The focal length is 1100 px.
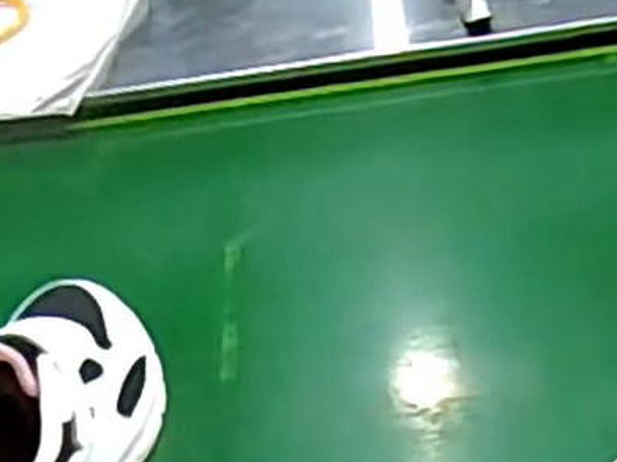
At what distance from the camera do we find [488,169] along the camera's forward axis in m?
0.880

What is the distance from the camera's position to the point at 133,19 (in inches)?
43.09

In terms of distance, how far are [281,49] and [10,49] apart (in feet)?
0.800

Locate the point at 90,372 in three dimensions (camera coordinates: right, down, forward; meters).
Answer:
(-0.117, 0.077, 0.611)

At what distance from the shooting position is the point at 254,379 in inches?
27.03

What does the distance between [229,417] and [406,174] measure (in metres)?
0.317

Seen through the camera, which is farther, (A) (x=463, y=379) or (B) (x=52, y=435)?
(A) (x=463, y=379)

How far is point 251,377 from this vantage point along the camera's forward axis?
0.687 meters

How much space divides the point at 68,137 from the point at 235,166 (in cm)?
14.1

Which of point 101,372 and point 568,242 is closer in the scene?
point 101,372

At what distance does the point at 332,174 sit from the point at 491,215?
0.457ft

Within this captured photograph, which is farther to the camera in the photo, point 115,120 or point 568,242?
point 115,120

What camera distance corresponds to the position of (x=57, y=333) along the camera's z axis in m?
0.629

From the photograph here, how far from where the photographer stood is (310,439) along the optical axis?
2.095 ft

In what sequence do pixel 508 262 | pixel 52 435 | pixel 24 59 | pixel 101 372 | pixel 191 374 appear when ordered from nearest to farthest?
pixel 52 435, pixel 101 372, pixel 191 374, pixel 508 262, pixel 24 59

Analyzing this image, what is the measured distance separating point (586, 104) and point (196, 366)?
1.320ft

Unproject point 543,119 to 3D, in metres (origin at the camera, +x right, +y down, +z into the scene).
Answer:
(0.194, -0.093, 0.895)

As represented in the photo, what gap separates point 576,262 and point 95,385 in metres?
0.346

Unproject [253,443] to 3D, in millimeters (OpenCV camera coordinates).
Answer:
(-31, 123, 638)

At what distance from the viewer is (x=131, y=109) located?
0.952m

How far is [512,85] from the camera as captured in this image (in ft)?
2.979

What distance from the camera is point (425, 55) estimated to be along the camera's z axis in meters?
0.961

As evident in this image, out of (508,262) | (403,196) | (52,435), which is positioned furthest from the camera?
(403,196)
